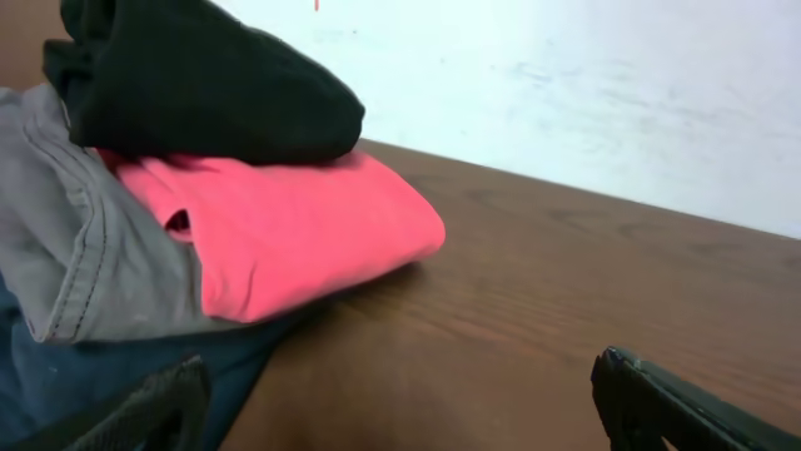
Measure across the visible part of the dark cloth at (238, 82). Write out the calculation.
True size: about 20.0 cm
Opposite edges: (44, 70), (348, 89)
Size in pixels = sqrt((348 - 44)^2 + (89 - 70)^2) = 305 px
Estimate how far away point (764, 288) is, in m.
0.476
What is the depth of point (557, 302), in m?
0.382
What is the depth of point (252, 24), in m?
0.545
